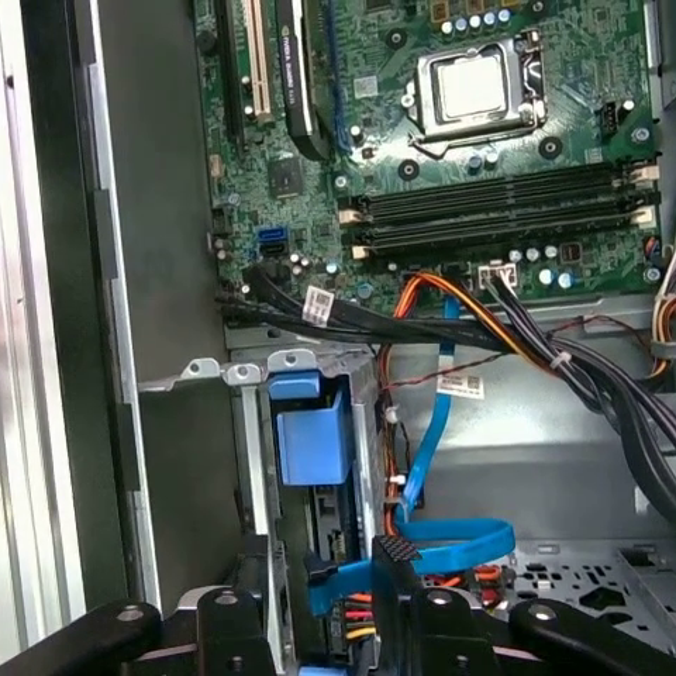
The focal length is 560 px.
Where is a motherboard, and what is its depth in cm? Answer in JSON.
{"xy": [466, 140], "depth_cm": 30.9}
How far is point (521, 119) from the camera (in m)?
0.30
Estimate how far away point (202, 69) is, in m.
0.35
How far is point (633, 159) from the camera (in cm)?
28.7
